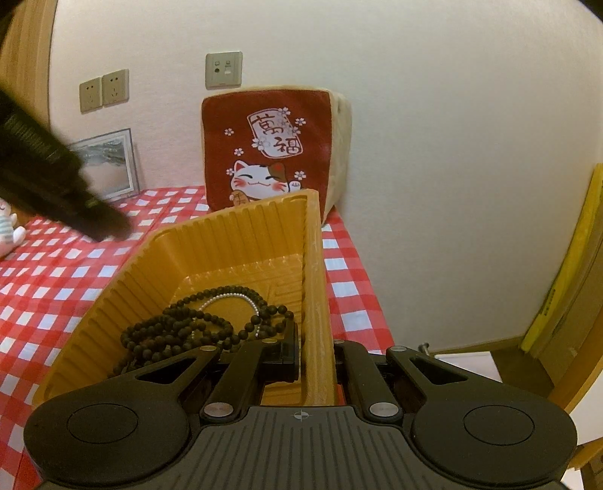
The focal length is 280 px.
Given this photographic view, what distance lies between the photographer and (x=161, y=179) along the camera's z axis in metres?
0.641

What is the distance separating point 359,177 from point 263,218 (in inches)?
18.84

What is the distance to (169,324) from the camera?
0.661 ft

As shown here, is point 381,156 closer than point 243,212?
No

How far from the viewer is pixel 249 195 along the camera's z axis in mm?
464

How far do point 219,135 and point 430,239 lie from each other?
0.658 metres

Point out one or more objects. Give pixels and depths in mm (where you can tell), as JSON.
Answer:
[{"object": "dark beaded necklace", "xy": [181, 323]}, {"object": "white pearl strand", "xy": [230, 297]}, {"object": "red lucky-cat cushion", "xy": [271, 150], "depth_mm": 422}, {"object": "orange ribbed tray", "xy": [234, 234], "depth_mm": 282}]

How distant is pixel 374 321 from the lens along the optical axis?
0.911 feet

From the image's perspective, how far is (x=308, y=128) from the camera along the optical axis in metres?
0.382

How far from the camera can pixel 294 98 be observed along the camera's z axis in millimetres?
364

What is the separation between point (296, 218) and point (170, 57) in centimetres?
57.2

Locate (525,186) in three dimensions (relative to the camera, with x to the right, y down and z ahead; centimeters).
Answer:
(76.1, -24.9, 69.4)

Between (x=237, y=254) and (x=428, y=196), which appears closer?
(x=237, y=254)

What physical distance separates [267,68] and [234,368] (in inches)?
25.48

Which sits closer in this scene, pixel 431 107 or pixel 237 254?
pixel 237 254

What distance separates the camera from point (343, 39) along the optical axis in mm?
489

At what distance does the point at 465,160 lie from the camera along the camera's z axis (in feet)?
2.155

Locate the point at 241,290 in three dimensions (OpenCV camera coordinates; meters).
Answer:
(-0.054, 0.028, 0.256)
